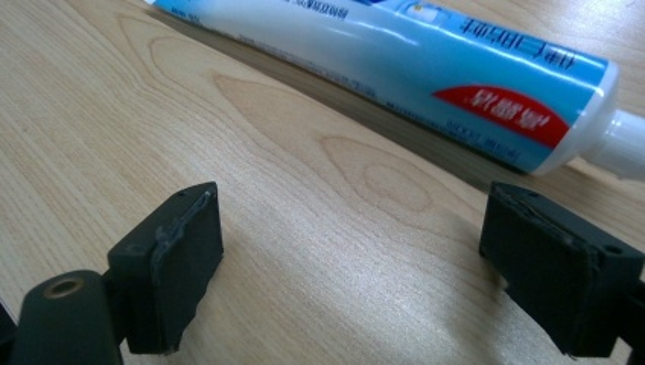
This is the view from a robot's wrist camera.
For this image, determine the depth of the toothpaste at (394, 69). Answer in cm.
around 11.0 cm
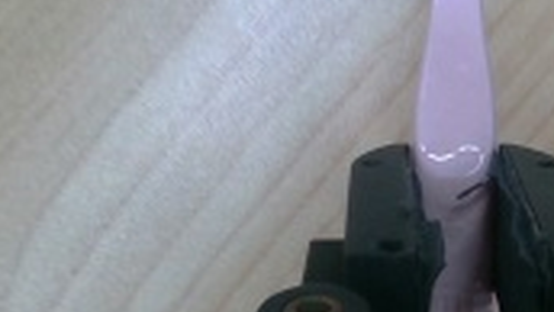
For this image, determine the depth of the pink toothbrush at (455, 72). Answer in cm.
around 10.6 cm
